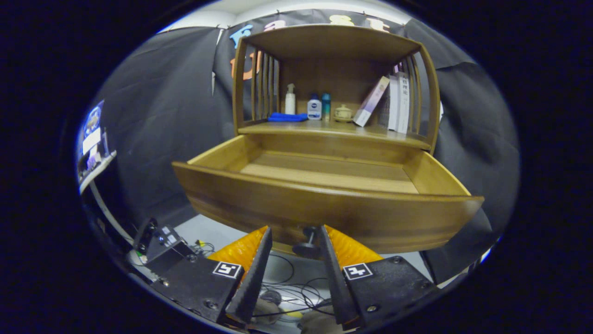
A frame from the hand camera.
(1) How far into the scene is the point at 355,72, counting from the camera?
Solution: About 494 mm from the camera.
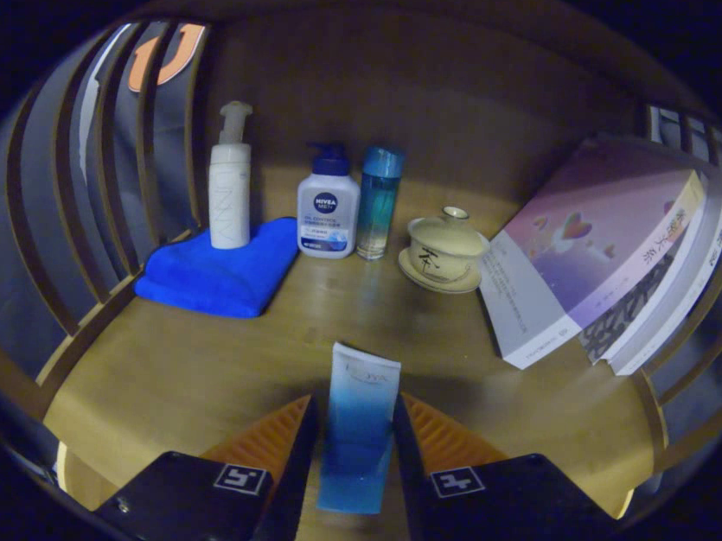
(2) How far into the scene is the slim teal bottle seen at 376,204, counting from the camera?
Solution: About 262 mm from the camera.
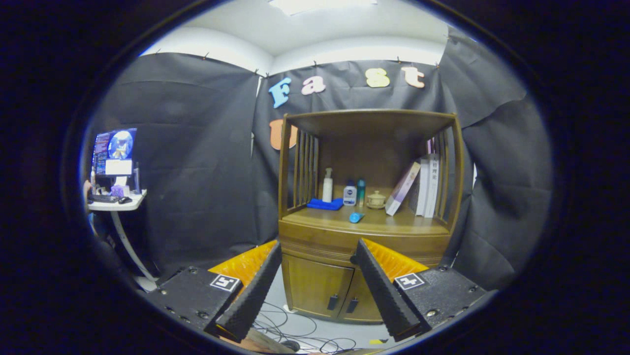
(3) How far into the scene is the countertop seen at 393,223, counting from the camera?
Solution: About 457 mm from the camera.
